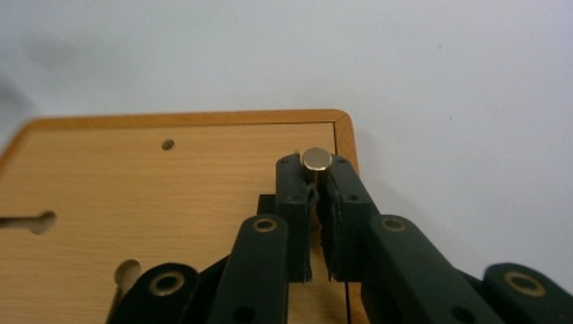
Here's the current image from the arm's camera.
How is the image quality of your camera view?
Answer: The picture is rather dim and a little soft and grainy.
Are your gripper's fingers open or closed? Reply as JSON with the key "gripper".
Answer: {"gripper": "closed"}
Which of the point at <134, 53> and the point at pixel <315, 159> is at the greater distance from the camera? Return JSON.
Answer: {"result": "point at <134, 53>"}
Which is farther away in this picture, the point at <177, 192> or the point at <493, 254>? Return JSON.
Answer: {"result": "point at <493, 254>"}
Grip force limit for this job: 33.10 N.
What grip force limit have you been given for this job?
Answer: The grip force limit is 33.10 N.
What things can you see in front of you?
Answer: I can see my black gripper fingers, a round metal-topped piece between their tips, a wooden board with a darker edge, and a pale plain surface behind it.
